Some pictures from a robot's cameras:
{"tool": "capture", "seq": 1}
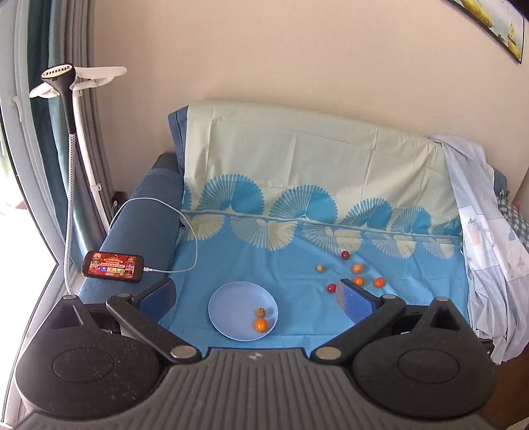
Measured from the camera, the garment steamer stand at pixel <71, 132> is 24 inches away.
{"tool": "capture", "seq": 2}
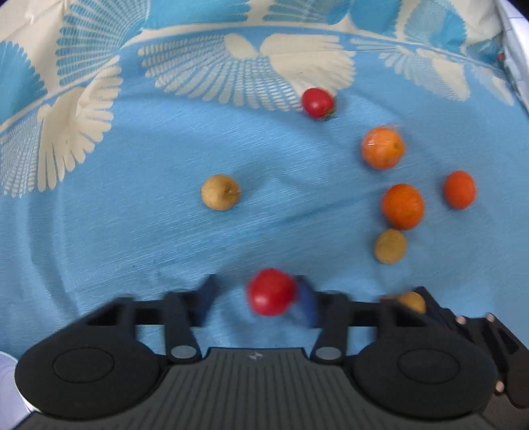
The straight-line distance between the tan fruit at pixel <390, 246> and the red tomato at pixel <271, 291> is 4 inches.
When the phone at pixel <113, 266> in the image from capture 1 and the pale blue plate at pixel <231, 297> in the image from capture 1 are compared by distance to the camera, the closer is the phone.
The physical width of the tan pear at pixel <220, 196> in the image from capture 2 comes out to 1 inch.
